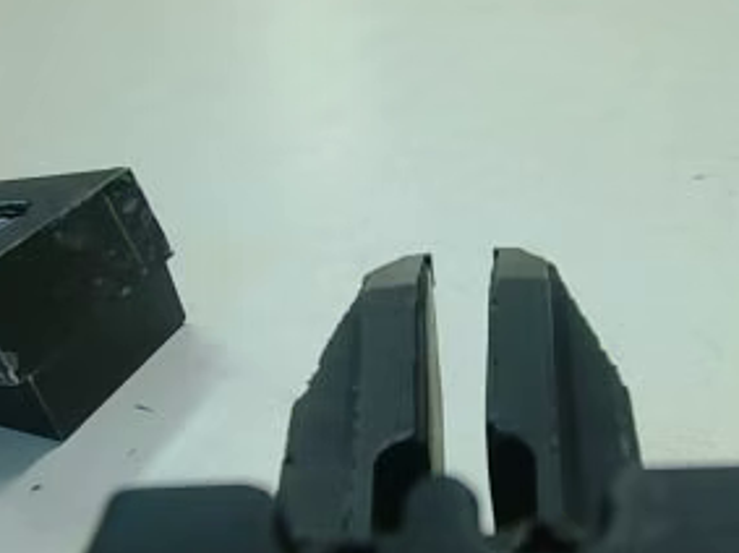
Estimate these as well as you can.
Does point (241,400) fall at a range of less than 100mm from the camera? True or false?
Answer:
False
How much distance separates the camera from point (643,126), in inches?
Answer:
11.4in
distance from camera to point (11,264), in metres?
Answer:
0.178m
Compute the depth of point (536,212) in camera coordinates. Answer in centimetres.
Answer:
24.8cm
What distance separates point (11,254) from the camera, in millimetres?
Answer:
178mm
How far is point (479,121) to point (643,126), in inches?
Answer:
2.6in
